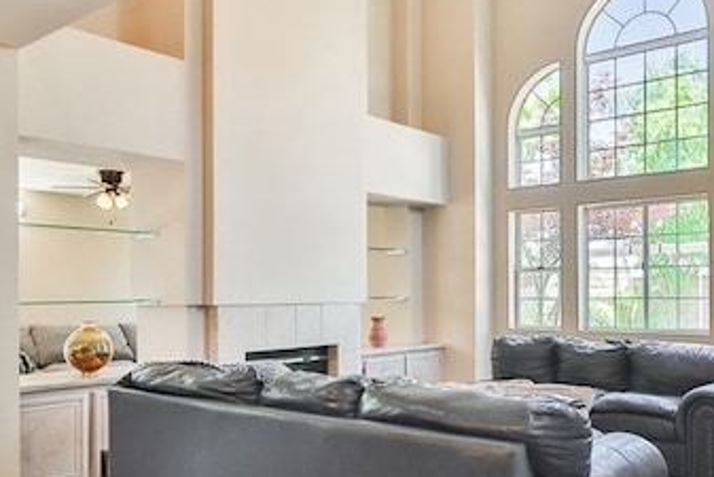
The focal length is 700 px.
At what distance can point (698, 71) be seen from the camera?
6.32 m

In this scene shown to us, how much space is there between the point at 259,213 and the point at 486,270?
3.04 m

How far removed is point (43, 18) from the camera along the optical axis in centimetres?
339

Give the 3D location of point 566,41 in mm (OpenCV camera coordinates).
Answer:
(2172, -2019, 7231)

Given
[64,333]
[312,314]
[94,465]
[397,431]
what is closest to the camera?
[397,431]

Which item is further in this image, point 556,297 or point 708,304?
point 556,297

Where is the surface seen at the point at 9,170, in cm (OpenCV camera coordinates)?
(-174, -33, 377)

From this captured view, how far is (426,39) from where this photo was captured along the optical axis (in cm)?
809

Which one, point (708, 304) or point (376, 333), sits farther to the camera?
point (376, 333)

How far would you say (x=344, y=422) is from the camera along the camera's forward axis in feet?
8.99

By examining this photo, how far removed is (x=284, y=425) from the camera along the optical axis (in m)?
2.92

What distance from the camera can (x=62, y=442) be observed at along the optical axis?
14.6ft

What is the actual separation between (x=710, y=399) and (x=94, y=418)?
3.95 metres

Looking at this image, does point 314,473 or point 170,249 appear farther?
point 170,249

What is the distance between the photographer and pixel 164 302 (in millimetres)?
5165

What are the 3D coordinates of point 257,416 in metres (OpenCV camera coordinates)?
(-0.43, 0.78, 3.05)

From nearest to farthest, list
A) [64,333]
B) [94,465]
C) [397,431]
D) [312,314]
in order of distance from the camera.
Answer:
[397,431] → [94,465] → [312,314] → [64,333]

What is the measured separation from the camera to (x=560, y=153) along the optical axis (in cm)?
719

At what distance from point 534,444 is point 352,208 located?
4115 millimetres

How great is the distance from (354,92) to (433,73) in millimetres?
1907

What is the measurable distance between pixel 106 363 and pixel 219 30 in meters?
2.45

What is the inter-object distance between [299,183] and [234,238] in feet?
2.67

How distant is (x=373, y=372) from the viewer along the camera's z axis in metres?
6.64
